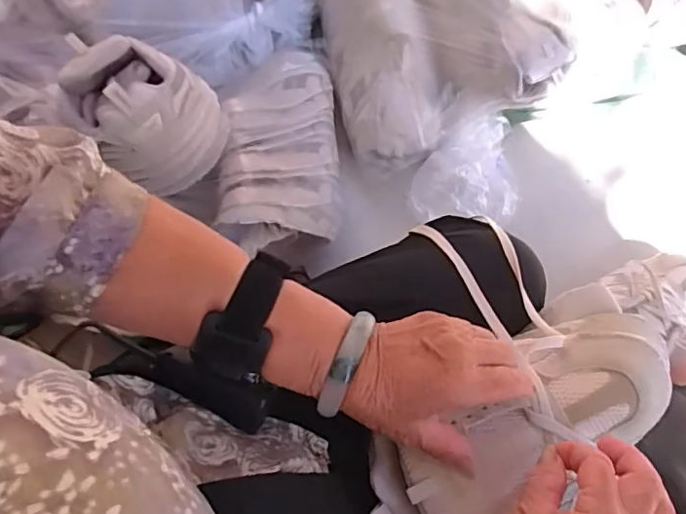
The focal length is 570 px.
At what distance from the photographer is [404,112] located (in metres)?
0.84

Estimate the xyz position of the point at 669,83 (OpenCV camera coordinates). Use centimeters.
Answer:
(57.8, -30.7, 96.1)

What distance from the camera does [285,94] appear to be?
865 millimetres

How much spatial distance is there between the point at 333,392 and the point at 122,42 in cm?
48.1

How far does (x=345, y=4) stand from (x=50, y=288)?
743 mm

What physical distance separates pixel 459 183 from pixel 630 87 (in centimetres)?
41.9

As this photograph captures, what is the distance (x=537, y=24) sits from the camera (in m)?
0.79

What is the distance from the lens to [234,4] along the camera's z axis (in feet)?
2.90

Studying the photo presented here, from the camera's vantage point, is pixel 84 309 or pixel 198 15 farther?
pixel 198 15

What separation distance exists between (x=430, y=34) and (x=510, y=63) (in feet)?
0.39

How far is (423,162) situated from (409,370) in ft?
1.95

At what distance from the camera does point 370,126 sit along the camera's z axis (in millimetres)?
865

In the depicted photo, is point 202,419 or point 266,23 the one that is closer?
point 202,419

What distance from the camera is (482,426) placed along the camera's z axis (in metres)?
0.36

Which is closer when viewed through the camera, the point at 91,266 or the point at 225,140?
the point at 91,266

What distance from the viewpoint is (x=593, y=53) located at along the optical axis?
88.6 cm

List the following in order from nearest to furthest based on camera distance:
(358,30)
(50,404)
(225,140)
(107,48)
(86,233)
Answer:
1. (50,404)
2. (86,233)
3. (107,48)
4. (225,140)
5. (358,30)

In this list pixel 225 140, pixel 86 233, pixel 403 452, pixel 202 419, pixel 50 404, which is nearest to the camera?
pixel 50 404

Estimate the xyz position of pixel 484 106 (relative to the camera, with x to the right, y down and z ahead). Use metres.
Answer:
(0.210, -0.216, 0.826)

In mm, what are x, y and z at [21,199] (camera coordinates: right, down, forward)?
(-137, -23, 276)

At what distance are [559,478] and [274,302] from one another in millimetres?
189

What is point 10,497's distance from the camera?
174 millimetres

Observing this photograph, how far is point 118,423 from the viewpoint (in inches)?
8.53
